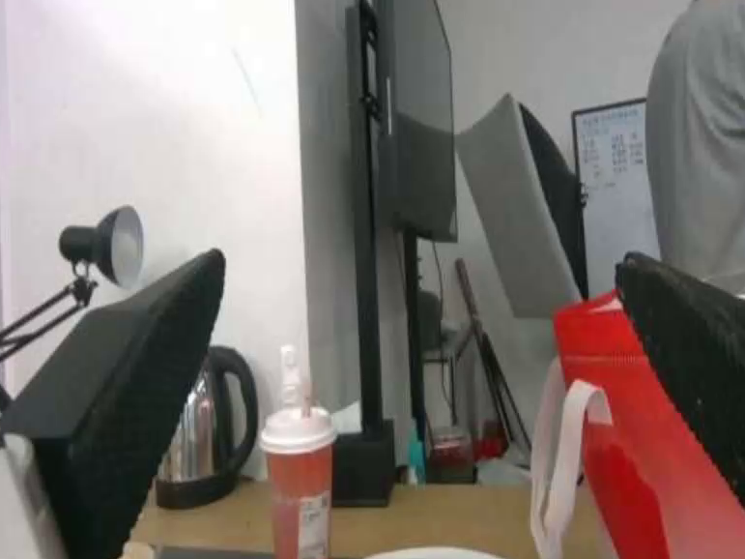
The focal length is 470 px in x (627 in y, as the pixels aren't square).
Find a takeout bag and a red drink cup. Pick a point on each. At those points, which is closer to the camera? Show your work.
Takeout bag: pixel (631, 458), depth: about 31.9 cm
Red drink cup: pixel (299, 487), depth: about 51.7 cm
Depths: 31.9 < 51.7
Answer: takeout bag
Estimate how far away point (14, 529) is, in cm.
6.0
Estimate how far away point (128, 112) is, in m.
1.10
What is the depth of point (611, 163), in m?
2.61
